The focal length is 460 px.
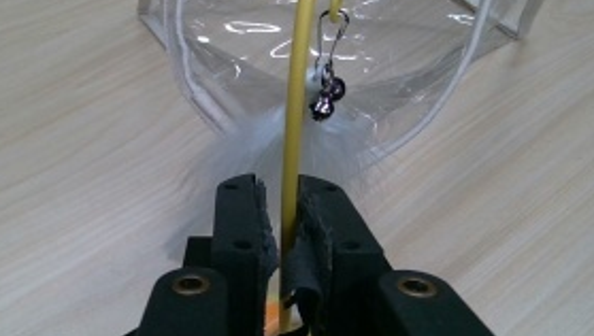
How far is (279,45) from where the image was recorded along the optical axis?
0.389 meters

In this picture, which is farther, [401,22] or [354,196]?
[401,22]

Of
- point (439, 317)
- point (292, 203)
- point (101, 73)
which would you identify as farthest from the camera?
point (101, 73)

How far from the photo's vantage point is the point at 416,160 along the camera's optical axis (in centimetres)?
34.4

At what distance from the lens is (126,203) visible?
0.980 ft

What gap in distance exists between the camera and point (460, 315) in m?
0.067

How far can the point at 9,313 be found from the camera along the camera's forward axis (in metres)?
0.251

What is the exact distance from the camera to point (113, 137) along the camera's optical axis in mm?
324

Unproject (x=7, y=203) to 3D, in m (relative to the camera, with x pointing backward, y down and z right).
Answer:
(-0.288, 0.023, -0.195)

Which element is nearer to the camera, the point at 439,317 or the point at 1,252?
the point at 439,317

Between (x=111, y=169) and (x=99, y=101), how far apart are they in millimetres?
64

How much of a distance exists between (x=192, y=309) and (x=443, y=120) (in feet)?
1.087

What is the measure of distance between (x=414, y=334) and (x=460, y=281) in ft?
0.842

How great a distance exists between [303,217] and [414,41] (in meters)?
0.338

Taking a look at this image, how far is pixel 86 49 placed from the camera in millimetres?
365

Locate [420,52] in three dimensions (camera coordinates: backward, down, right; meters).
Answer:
(-0.401, -0.095, 0.100)

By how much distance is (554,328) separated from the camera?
0.954 ft
